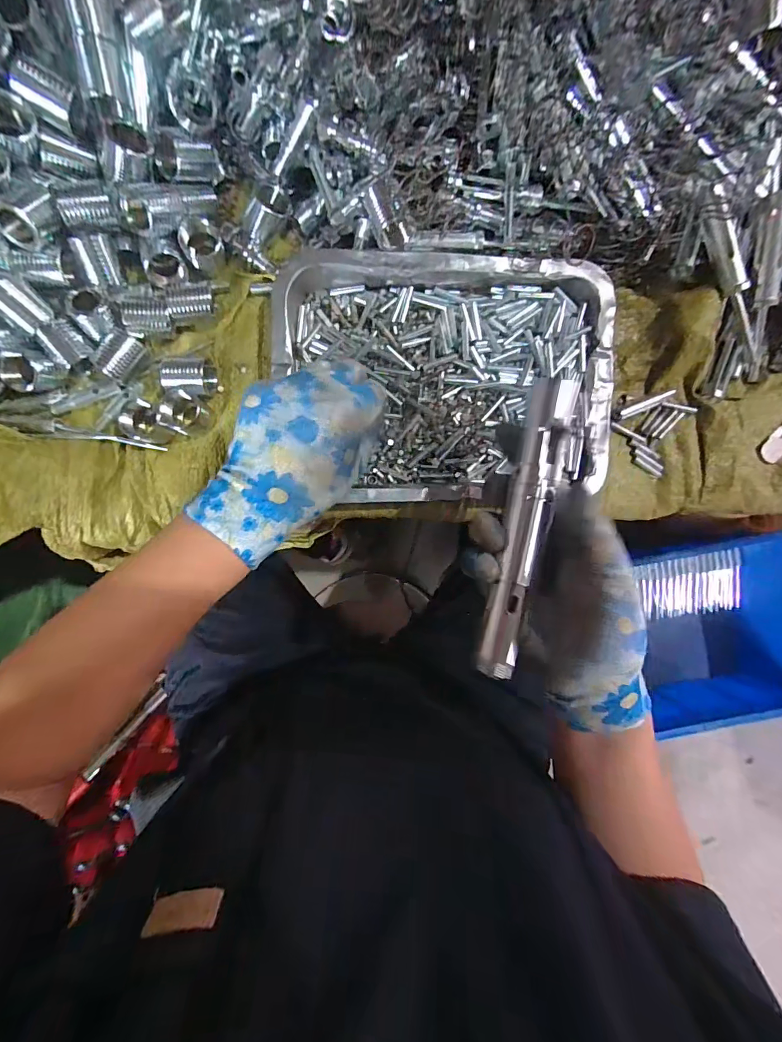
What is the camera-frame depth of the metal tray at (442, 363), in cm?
32.7
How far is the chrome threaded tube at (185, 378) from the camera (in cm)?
32.5
